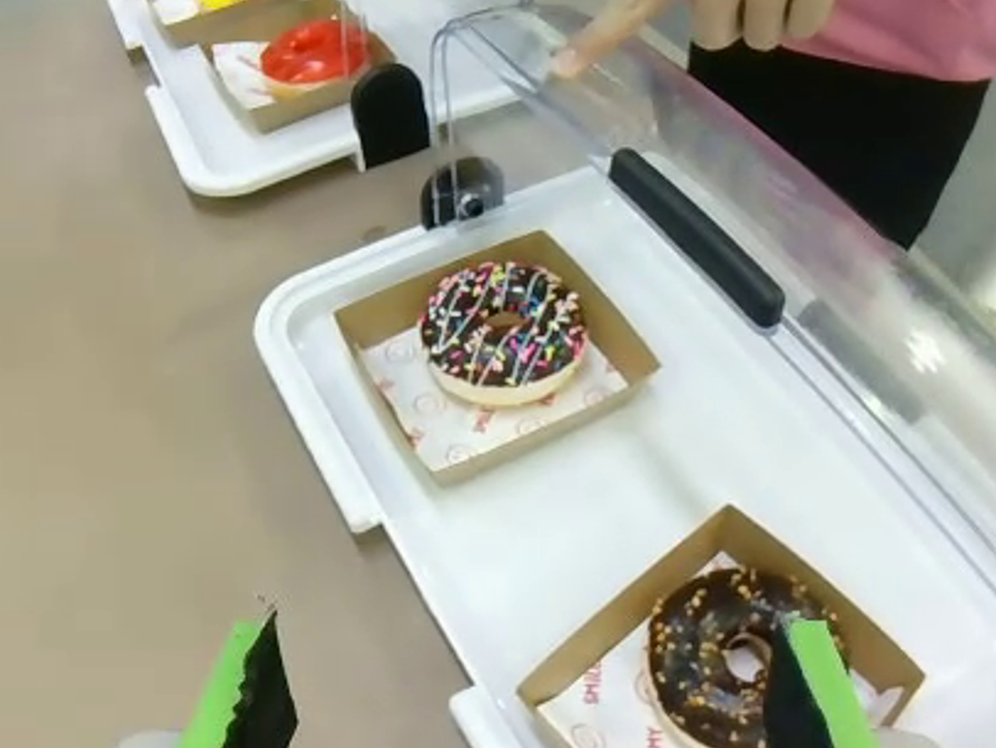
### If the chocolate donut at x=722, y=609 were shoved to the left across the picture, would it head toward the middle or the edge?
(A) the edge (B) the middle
(B) the middle

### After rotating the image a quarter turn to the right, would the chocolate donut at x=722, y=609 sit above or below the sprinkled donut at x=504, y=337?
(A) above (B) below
(B) below

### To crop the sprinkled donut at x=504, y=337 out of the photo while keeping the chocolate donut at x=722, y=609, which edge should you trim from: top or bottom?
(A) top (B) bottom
(A) top

